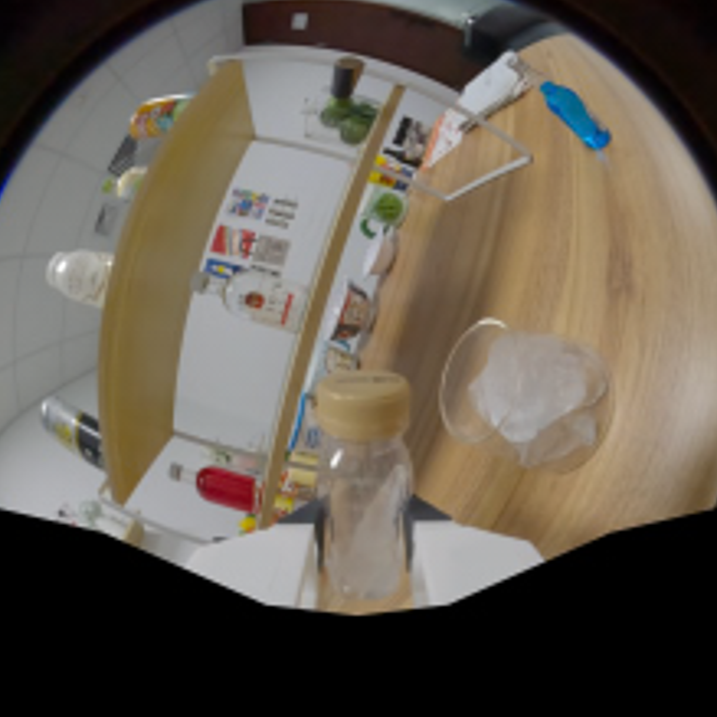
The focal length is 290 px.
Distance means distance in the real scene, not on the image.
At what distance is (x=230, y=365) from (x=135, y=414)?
1.846 metres

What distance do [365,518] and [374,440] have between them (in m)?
0.033

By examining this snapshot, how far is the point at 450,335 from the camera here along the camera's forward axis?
12.17 inches

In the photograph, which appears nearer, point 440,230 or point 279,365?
point 440,230

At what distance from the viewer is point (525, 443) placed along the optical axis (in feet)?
0.387

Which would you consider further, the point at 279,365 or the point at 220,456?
the point at 279,365

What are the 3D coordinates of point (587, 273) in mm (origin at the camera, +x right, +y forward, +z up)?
(157, 141, 59)

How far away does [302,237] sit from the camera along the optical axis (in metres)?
1.840

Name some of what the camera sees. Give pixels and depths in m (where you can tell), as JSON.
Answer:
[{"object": "red bottle", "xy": [224, 482], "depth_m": 0.229}, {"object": "clear glass cup", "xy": [522, 394]}, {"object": "wooden table", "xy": [548, 286], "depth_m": 0.179}, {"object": "tan cap", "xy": [365, 397], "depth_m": 0.087}, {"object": "two-tier wooden shelf", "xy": [188, 270]}, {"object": "clear bottle", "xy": [365, 505]}]

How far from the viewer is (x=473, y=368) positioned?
160 mm

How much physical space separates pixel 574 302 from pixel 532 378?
100mm

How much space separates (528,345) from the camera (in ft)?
0.365

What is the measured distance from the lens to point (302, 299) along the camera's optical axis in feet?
0.677

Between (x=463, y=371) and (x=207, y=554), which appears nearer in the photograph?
(x=207, y=554)

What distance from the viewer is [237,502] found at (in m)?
0.229

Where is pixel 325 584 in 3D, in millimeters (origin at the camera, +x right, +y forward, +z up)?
(-67, 447, -465)

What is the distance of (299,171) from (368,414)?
217.2 centimetres

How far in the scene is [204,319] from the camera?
1.836 meters
